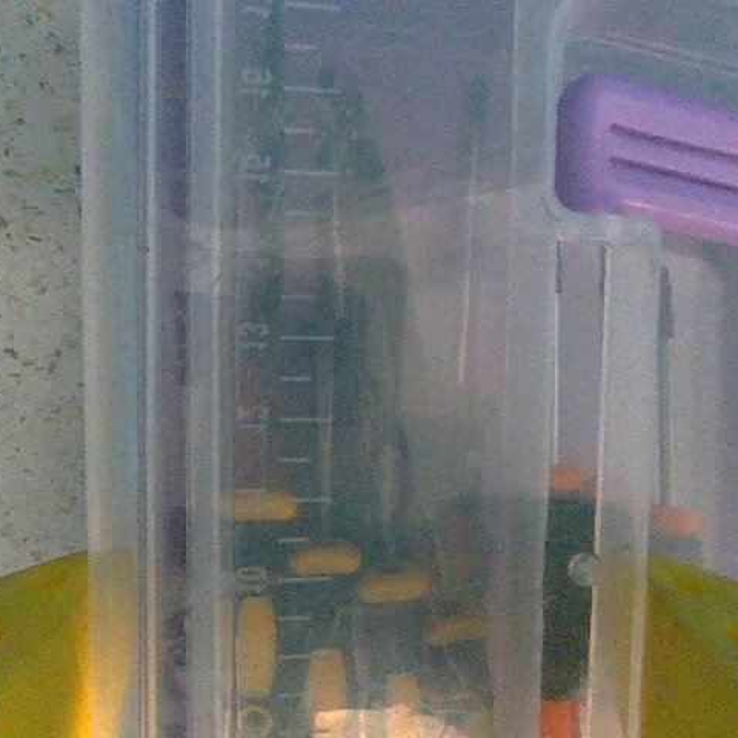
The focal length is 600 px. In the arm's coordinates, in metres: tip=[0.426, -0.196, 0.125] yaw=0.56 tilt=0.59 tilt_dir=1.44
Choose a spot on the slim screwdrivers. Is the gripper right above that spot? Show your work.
Slim screwdrivers: pixel (328, 558)
Where the gripper would land: (366, 588)
Error right in the image ≈ -0.006 m
Error up in the image ≈ 0.006 m
Image right, in the arm's axes = (cos(yaw), sin(yaw)) = (cos(0.56), sin(0.56)) = (0.847, 0.531)
Image up, in the arm's axes = (-sin(yaw), cos(yaw)) = (-0.531, 0.847)
Move = error right × image right + error up × image up = -0.006 × (0.847, 0.531) + 0.006 × (-0.531, 0.847) = (-0.008, 0.002) m
Goal = tip + move = (0.426, -0.196) + (-0.008, 0.002) = (0.418, -0.194) m
Length of the move = √((-0.008)² + 0.002²) = 0.008 m
Lined up (within 0.02 m)? 0.008 < 0.02, so yes
